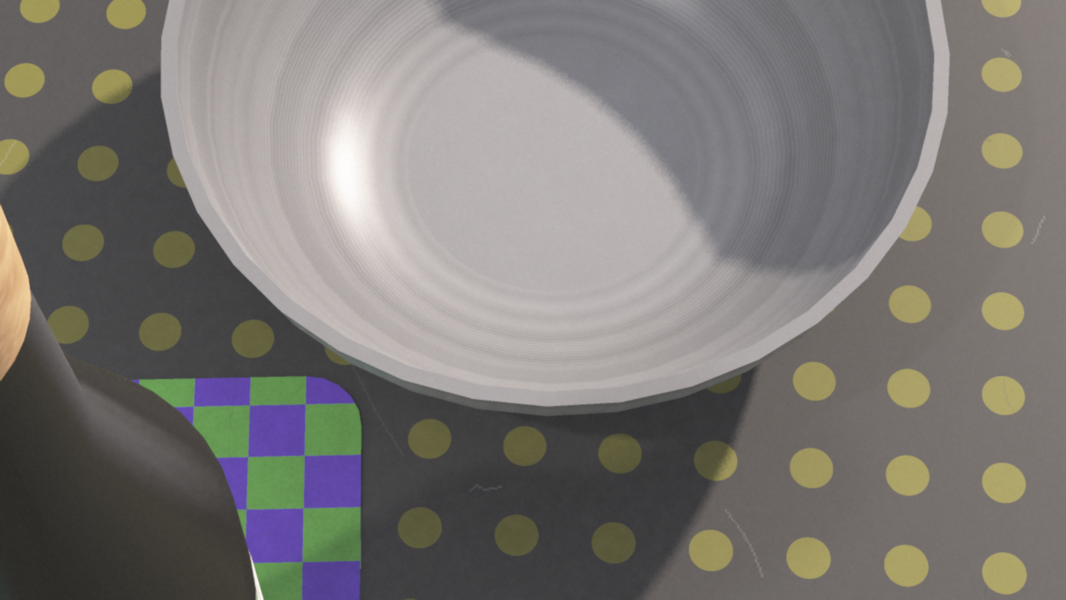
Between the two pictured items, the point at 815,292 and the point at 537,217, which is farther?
the point at 537,217

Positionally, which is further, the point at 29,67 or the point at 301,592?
the point at 29,67

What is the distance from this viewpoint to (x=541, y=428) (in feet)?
1.62

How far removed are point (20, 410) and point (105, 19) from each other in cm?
27.9

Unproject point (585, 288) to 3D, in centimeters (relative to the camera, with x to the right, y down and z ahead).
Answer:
(1.1, -0.2, 50.4)

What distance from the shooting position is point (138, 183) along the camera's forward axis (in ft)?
1.70

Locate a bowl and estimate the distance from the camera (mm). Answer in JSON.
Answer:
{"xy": [555, 178], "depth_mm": 516}

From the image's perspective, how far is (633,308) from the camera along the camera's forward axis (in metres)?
0.50

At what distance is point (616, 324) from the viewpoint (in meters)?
0.50

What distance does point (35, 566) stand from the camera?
0.30 metres

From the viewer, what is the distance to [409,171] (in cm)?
51.6

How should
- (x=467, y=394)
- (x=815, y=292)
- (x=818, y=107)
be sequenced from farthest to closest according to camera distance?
(x=818, y=107), (x=815, y=292), (x=467, y=394)

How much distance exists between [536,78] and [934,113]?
96 mm

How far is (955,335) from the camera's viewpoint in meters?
0.50

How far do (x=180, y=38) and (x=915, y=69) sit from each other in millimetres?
146

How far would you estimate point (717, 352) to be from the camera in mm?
475

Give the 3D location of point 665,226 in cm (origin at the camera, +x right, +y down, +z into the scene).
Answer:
(2.8, -1.5, 51.0)

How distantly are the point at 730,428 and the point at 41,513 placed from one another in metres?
0.23
